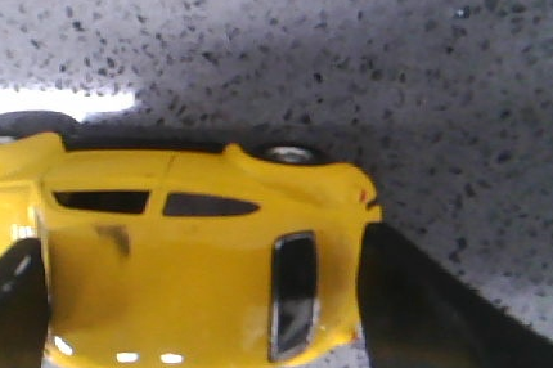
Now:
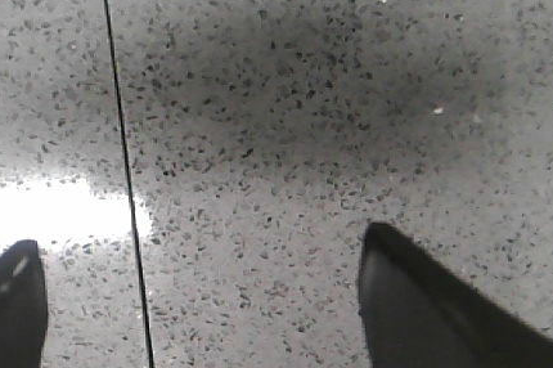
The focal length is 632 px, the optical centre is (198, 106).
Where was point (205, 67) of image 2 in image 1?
out of view
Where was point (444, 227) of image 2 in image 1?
out of view
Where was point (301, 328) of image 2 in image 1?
out of view
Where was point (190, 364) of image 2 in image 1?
out of view
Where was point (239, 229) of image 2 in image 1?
out of view
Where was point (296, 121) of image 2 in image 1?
out of view
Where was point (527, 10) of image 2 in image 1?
out of view
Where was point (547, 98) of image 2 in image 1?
out of view
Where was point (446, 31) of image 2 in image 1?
out of view
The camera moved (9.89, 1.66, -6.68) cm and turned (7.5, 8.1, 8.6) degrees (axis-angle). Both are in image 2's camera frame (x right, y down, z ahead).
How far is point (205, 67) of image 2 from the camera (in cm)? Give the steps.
Match in image 1: out of view, so can't triangulate
Depth by eye ≈ 22.0 cm
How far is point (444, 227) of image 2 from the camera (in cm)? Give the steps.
Match in image 1: out of view, so can't triangulate
Depth by eye ≈ 22.8 cm
